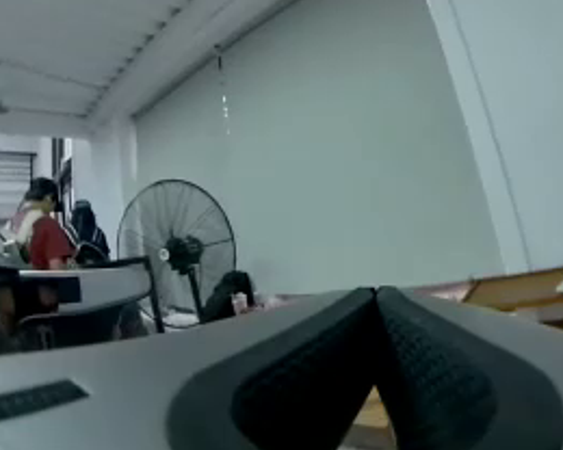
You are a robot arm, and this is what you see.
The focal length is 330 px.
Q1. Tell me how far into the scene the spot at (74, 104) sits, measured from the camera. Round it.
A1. 148 in.

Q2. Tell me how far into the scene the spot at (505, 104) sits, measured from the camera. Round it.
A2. 39 in.

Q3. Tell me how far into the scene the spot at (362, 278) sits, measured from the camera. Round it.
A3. 70 in.

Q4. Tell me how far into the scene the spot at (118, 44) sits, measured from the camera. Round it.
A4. 109 in.

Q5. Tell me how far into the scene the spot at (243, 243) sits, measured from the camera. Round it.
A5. 98 in.

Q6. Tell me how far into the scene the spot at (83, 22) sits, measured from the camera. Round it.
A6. 94 in.

